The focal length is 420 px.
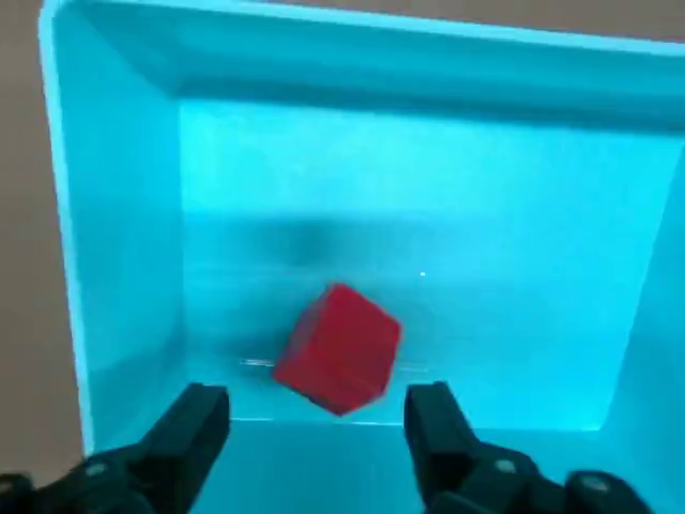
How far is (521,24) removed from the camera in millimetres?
229

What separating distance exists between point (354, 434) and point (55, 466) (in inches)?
8.28

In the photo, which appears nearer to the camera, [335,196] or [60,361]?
[335,196]

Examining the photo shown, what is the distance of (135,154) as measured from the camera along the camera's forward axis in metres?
0.187

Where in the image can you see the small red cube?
(340, 347)

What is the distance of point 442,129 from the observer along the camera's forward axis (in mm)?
238

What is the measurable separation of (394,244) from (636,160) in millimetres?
155

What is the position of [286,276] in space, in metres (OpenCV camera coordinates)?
(-0.037, 0.009, 0.257)

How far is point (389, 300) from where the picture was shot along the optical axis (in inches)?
10.40

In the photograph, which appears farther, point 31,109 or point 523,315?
point 523,315

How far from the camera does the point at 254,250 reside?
0.251 metres

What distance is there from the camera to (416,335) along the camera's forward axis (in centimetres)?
27.2

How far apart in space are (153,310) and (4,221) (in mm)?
112

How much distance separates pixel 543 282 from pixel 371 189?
5.01 inches

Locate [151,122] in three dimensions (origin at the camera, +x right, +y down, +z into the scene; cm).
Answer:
(-9.5, -6.8, 20.0)

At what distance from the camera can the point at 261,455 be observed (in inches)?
10.28

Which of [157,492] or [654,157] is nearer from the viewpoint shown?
[157,492]

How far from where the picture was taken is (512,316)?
272mm
